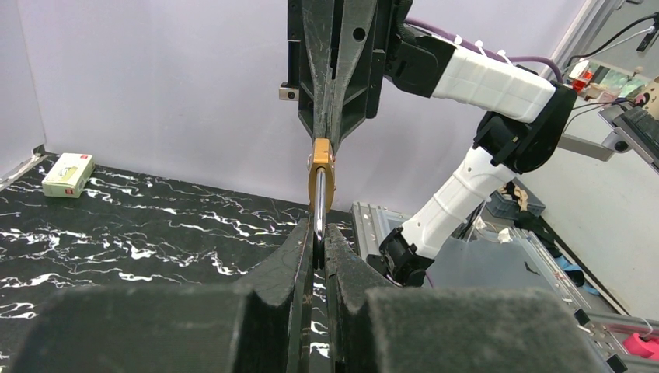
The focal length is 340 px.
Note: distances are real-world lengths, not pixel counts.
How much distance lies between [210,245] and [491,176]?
0.508 m

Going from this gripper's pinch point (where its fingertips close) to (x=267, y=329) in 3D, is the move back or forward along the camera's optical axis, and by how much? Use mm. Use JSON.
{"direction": "back", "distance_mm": 104}

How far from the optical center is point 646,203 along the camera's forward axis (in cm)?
200.1

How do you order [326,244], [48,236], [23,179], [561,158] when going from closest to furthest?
[326,244] < [48,236] < [23,179] < [561,158]

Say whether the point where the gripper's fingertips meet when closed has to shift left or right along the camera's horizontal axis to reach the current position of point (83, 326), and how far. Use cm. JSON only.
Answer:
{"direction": "left", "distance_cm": 2.0}

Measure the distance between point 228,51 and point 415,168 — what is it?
50.2 cm

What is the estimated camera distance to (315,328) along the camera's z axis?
0.564 meters

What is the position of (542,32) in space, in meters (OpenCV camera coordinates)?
(0.442, -0.317, 0.669)

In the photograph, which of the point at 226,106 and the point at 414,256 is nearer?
the point at 414,256

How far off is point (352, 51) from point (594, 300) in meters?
2.597

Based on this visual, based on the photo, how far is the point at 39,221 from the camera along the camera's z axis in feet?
1.944

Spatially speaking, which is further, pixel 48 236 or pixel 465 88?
pixel 48 236

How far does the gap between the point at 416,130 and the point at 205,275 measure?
545 millimetres

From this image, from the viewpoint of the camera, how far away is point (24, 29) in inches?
25.03

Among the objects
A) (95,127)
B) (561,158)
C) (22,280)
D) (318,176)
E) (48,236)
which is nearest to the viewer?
(318,176)

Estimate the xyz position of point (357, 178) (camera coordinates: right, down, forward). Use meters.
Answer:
(0.087, -0.029, 0.848)

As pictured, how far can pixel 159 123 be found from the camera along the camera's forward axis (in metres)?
0.740

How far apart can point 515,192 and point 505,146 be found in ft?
8.169

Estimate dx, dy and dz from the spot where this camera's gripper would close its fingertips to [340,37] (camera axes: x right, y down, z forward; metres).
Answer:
(0.013, -0.112, 0.058)

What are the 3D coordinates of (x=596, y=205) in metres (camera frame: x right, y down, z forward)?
(1.887, 0.109, 2.292)

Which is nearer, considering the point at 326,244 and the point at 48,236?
the point at 326,244

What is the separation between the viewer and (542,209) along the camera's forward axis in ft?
8.707

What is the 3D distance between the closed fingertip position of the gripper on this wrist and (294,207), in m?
0.672

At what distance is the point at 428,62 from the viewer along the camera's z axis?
0.323 meters

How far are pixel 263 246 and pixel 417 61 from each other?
48.6 centimetres

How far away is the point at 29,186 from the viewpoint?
0.653 metres

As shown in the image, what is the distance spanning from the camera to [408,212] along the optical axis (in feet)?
2.997
